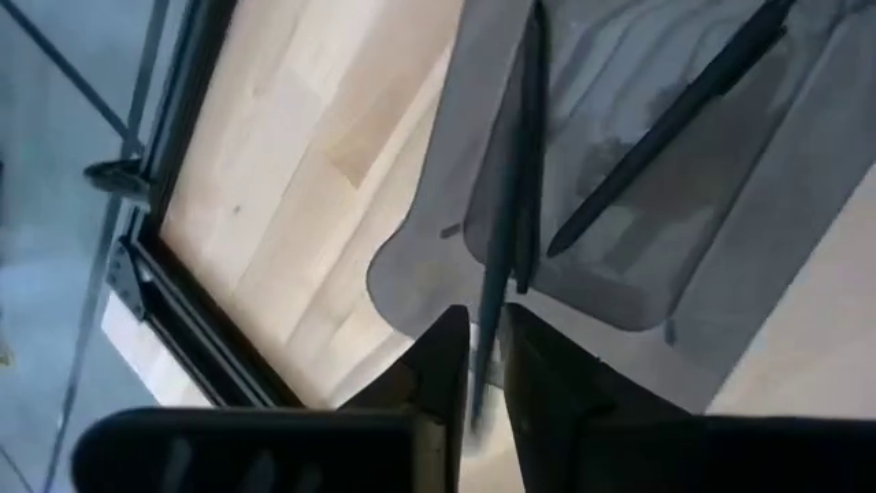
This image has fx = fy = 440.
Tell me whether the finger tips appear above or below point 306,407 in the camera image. The finger tips appear above point 306,407 in the camera image.
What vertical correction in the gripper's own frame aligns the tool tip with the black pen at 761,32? The TCP, moving up or down in the gripper's frame to center on the black pen at 761,32, needs to go 0.078 m up.
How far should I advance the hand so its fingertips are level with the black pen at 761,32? The axial distance from the jaws to the black pen at 761,32 is 0.100 m.
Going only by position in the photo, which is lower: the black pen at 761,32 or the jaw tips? In the photo, the jaw tips appear lower than the black pen at 761,32.
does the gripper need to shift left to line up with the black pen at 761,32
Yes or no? No.
